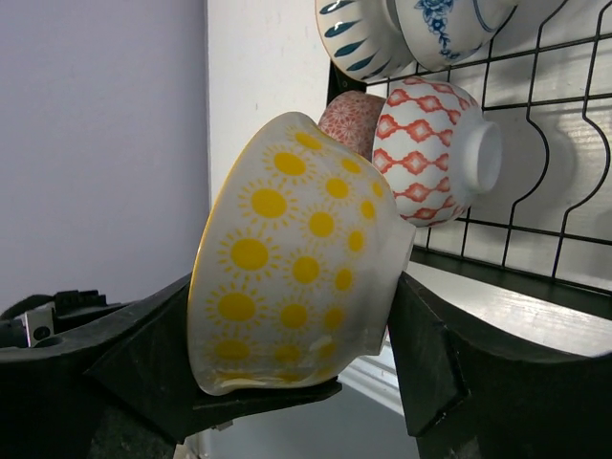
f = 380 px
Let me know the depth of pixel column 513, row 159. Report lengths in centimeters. Depth: 29.4 centimeters.
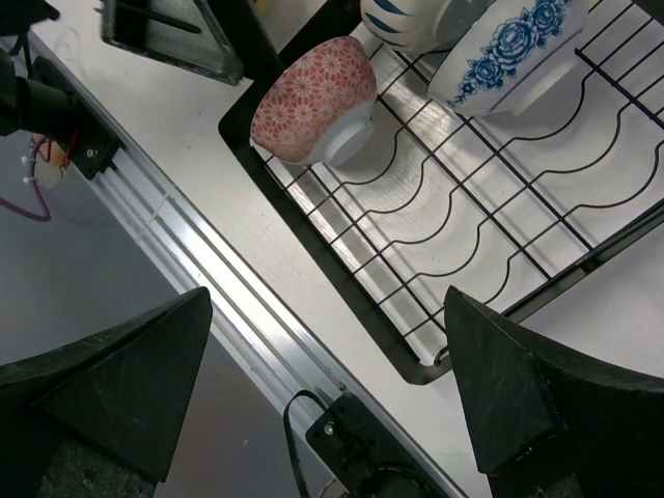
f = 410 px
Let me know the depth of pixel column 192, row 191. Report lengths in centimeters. Depth: 47.1 centimeters.
